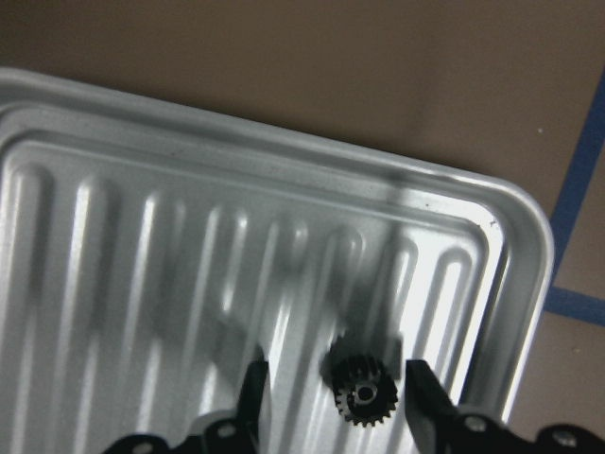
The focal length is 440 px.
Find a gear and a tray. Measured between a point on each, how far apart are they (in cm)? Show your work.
Gear: pixel (364, 390), depth ≈ 15.3 cm
Tray: pixel (181, 240), depth ≈ 14.6 cm
Offset in the image plane ≈ 8.1 cm
Depth offset = 15.3 − 14.6 = 0.7 cm
Distance = √(offset in the image plane² + depth offset²) = √(8.1² + 0.7²) = 8.1 cm
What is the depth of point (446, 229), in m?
0.16
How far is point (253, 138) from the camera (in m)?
0.14
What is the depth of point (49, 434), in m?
0.15
